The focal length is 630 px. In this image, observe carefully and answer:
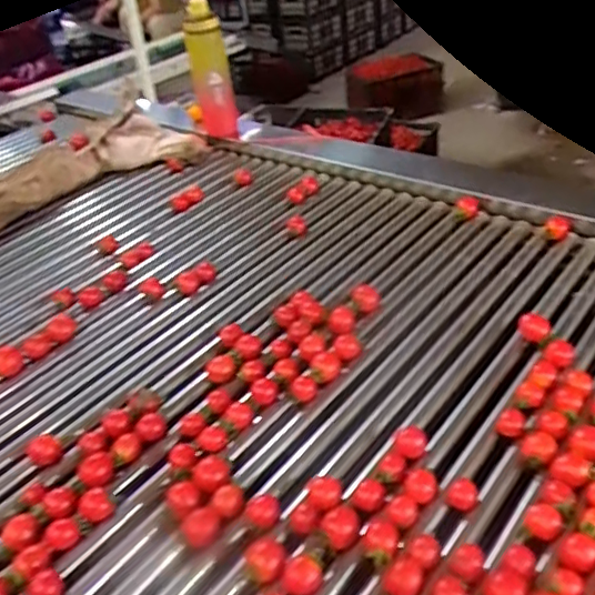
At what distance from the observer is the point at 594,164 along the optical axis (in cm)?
241.5

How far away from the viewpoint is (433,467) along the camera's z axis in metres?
0.564

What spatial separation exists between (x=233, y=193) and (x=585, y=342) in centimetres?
56.1

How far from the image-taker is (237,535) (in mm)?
531

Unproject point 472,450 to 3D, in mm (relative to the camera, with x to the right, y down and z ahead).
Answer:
(159, 139, 576)

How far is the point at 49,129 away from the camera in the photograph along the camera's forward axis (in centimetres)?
124.1

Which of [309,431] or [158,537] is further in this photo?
[309,431]

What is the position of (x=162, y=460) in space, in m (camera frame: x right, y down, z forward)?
(-0.129, 0.155, 0.602)

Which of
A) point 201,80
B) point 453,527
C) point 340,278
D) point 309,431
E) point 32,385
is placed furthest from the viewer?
point 201,80

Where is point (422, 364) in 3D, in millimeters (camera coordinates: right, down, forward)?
(133, 71, 671)

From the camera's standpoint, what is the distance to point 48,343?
73.9cm

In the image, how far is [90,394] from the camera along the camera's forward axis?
685 mm

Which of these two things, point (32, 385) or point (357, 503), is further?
point (32, 385)

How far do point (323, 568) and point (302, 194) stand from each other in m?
0.593

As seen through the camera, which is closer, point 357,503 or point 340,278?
point 357,503

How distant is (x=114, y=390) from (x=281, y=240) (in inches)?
12.50

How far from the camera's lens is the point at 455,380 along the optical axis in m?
0.648

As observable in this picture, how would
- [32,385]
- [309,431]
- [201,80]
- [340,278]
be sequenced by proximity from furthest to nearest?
[201,80], [340,278], [32,385], [309,431]

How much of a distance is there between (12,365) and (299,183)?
478 millimetres

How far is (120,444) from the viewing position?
0.603 metres

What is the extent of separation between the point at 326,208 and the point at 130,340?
36.1 centimetres

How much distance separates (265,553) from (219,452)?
0.128 metres

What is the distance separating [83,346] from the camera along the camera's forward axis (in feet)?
2.436
